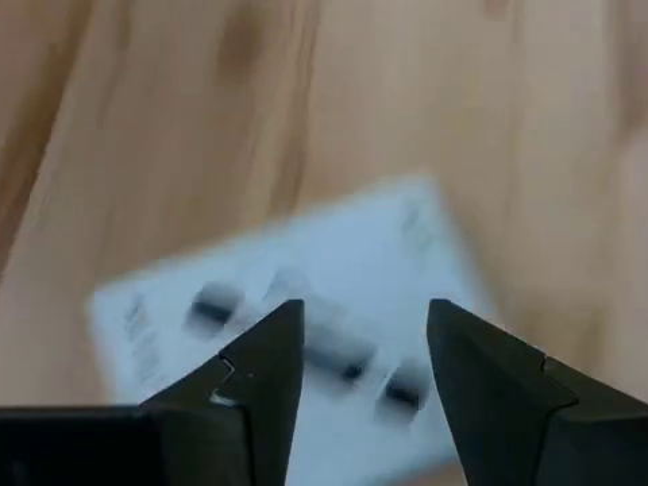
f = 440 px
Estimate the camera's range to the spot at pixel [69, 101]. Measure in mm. about 182 mm
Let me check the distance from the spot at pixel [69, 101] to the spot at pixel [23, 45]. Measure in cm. about 3.7 cm
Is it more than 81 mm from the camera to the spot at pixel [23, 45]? yes
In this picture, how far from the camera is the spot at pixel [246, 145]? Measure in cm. about 17.8 cm
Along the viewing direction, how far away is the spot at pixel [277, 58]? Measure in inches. about 7.5 in
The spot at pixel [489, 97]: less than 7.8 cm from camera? no
